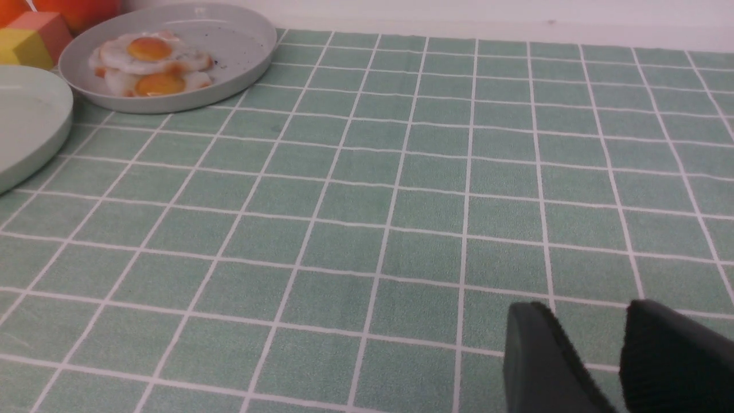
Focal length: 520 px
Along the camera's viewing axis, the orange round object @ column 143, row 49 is 0.46 metres out.
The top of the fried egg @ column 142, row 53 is 0.03 metres above the table.
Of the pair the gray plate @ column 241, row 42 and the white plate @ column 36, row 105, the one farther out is the gray plate.
